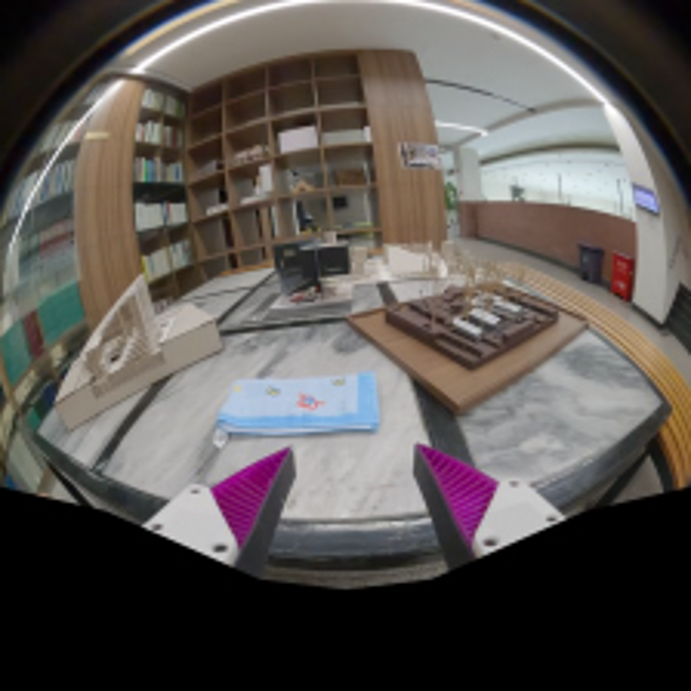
The grey marble-look table at (x=464, y=439) lies at roughly 31.7 centimetres from the camera.
The light blue towel at (x=303, y=402) lies at roughly 40.6 centimetres from the camera.
The picture puts point (x=492, y=461) at a depth of 27.4 centimetres.
Measured from the camera, the dark monitor at (x=313, y=269) is 82.7 centimetres away.
The depth of the wooden model at (x=118, y=347) is 51.5 centimetres.
Of point (x=501, y=165) and point (x=353, y=405), the more remote from the camera is point (x=501, y=165).
